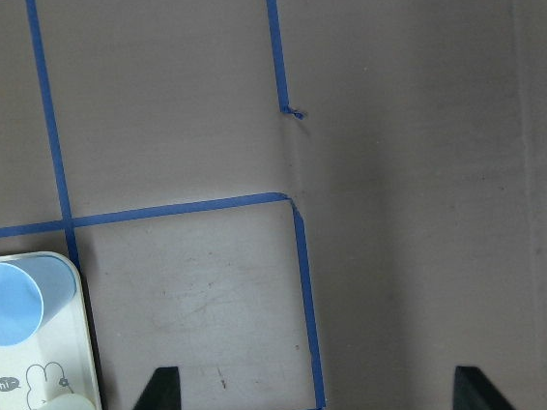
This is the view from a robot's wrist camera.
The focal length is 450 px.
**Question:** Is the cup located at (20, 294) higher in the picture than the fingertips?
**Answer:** Yes

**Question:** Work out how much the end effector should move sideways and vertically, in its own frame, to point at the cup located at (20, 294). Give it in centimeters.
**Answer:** Left by 29.0 cm and down by 5.9 cm

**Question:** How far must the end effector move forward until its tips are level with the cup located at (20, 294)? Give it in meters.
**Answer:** 0.297 m

